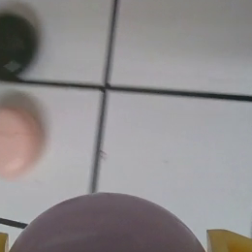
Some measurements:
In this image, the depth of the point at x=171, y=113 is roughly 239mm.
The distance of the rounded lavender plastic charging case @ x=108, y=250 from the point at x=223, y=214 is about 164mm.
The real-world distance between the point at x=171, y=69 and the point at x=0, y=161 is approximately 127mm.
